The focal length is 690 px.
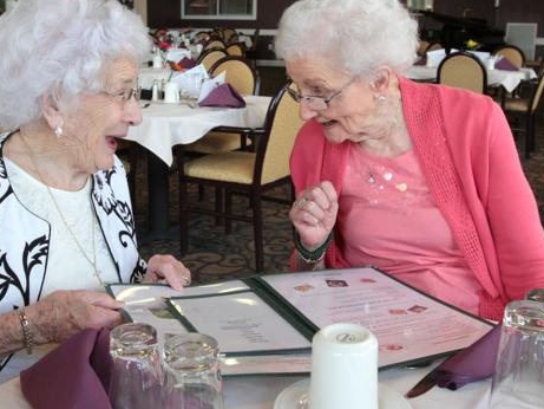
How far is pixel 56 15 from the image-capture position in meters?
1.30

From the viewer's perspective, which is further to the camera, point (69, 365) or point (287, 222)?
point (287, 222)

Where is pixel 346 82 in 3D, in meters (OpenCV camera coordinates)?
(0.17, -0.28, 1.55)

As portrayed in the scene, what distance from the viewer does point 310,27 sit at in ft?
5.01

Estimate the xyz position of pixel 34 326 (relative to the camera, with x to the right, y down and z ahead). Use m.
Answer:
(-0.41, 0.21, 1.17)

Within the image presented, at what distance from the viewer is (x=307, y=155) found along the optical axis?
1751 mm

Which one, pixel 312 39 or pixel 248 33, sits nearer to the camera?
pixel 312 39

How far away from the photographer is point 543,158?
21.9ft

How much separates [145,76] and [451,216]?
14.7 feet

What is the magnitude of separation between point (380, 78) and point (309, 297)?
63 cm

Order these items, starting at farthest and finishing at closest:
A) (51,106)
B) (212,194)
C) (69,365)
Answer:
(212,194) → (51,106) → (69,365)

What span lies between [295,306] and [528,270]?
2.14 feet

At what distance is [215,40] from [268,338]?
961 cm

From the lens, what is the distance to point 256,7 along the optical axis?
722 inches

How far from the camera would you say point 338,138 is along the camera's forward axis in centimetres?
162

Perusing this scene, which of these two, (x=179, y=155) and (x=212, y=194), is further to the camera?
(x=212, y=194)

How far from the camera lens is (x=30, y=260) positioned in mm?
1324

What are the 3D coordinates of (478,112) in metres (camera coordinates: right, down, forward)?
(0.46, -0.21, 1.56)

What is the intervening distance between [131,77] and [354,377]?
0.87 metres

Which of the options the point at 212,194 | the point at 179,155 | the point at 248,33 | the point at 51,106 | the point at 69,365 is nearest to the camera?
the point at 69,365

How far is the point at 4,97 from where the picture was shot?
135 centimetres

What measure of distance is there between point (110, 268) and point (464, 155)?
82 centimetres

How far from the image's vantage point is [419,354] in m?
1.02
